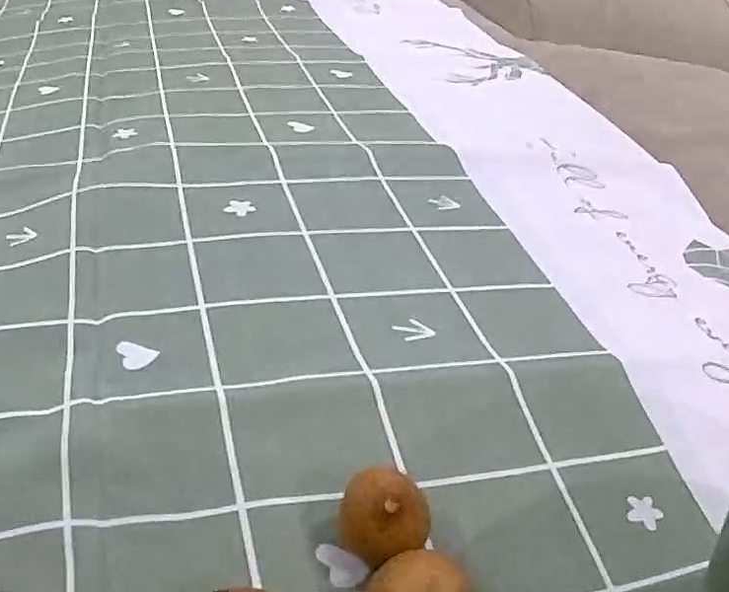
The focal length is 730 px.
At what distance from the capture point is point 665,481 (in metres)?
0.228

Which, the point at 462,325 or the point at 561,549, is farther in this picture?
the point at 462,325

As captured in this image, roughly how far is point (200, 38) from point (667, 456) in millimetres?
469

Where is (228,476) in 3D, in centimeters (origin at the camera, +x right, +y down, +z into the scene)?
(-3.9, 5.2, 20.6)

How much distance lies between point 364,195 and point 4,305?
173 mm

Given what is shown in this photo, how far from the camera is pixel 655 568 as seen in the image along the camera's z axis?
0.198 meters

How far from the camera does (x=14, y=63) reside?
50.1 cm

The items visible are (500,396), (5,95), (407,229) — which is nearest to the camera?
(500,396)

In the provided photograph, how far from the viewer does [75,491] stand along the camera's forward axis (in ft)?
0.635

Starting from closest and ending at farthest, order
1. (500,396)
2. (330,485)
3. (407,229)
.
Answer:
(330,485)
(500,396)
(407,229)

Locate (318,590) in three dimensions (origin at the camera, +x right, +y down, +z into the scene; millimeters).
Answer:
(-11, 75, 179)

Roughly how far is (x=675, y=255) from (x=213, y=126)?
10.10 inches

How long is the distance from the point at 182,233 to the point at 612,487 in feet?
0.656

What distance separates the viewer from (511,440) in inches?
9.19

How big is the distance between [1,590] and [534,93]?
48.2 cm

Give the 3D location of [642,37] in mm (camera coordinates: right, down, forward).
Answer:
(321, -307, 773)

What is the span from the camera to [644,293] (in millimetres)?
321

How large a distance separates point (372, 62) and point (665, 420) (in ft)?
1.205

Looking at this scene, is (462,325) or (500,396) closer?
(500,396)

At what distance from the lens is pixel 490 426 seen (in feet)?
0.776

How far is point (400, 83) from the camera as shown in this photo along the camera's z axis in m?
0.500

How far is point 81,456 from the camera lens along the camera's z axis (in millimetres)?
204

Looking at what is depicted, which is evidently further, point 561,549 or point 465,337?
point 465,337
